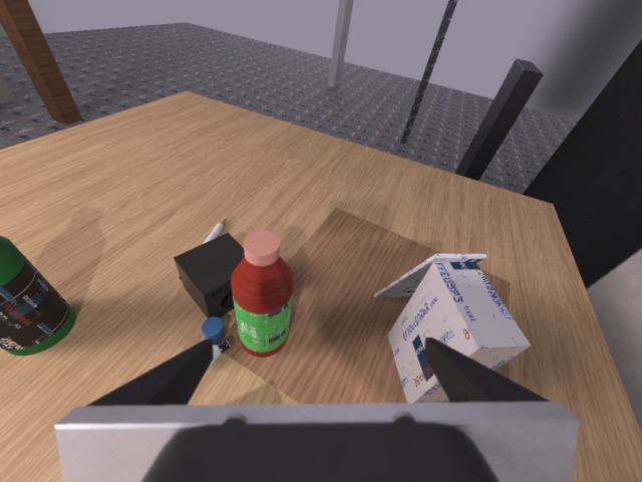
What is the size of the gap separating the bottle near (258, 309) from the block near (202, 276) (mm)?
25
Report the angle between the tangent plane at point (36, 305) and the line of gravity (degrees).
0
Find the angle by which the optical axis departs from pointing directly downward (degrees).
46
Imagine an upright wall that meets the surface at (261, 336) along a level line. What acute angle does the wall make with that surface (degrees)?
0
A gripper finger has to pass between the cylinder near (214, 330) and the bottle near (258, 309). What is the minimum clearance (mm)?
16
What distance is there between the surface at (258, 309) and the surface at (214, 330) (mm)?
98
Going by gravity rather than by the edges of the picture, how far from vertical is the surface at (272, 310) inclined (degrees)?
0
